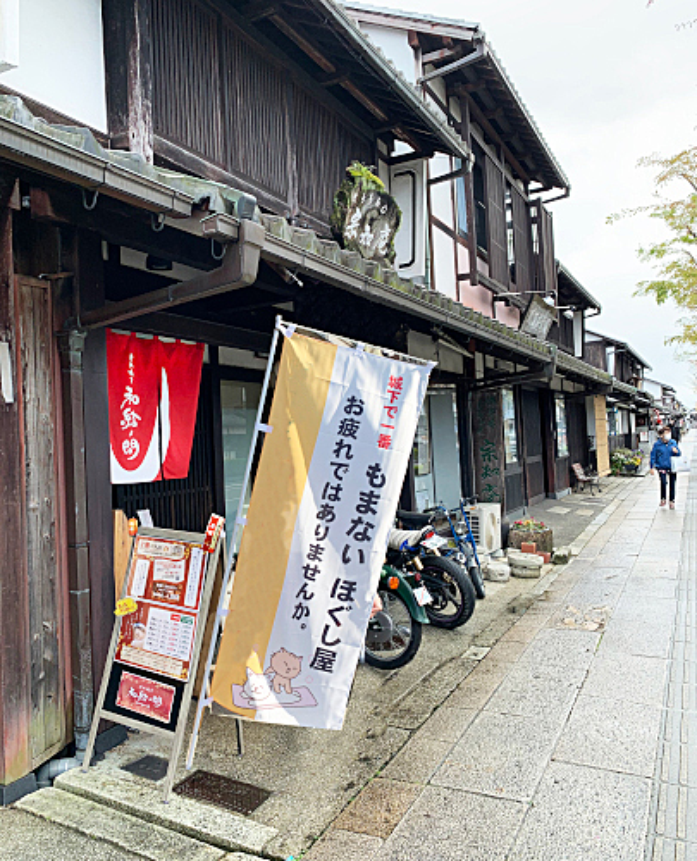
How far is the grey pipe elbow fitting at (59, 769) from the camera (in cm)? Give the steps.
Edges: (37, 784), (82, 752)
Physical size: about 38.4 cm
Size in pixels = sqrt((82 - 37)^2 + (784 - 752)^2) = 55 px
Focal length: about 630 px
Distance from the camera = focal length * physical size / size in pixels = 630 * 38.4 / 55 = 439.9 cm
